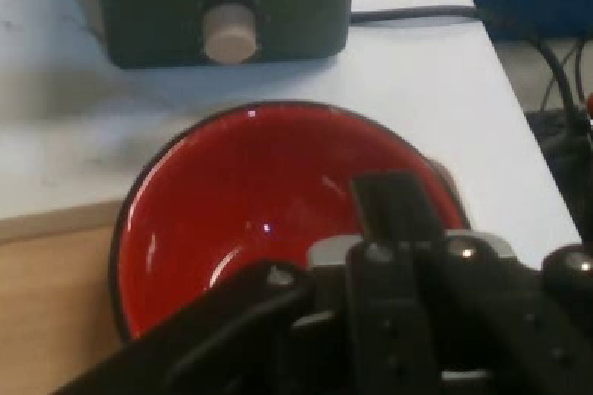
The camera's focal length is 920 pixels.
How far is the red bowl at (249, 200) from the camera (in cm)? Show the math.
Real span ~ 14.5 cm
Edge pixels: (112, 247), (412, 146)
Span in pixels = sqrt((412 - 112)**2 + (247 - 146)**2) = 317 px
Distance from the camera = focal length * real span / span in pixels = 920 * 14.5 / 317 = 42.1 cm
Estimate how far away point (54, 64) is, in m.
0.524
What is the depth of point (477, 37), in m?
0.535
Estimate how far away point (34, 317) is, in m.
0.437
